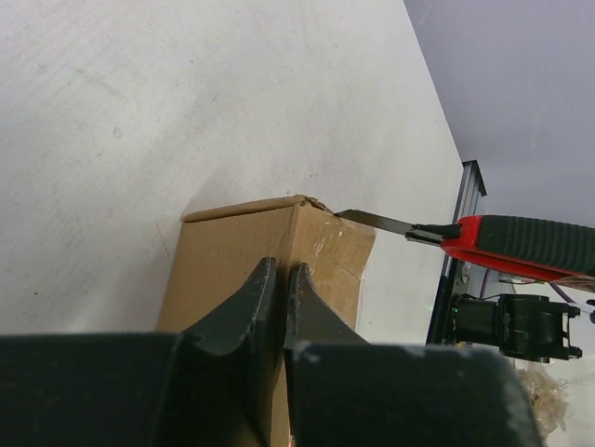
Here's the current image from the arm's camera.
When the red-and-black utility knife at (542,250) is dragged toward the photo's centre, which side of it leads, right or left? left
If an object at the centre and the red-and-black utility knife at (542,250) were listed from right to left, would the red-and-black utility knife at (542,250) be listed before or after the centre object? before
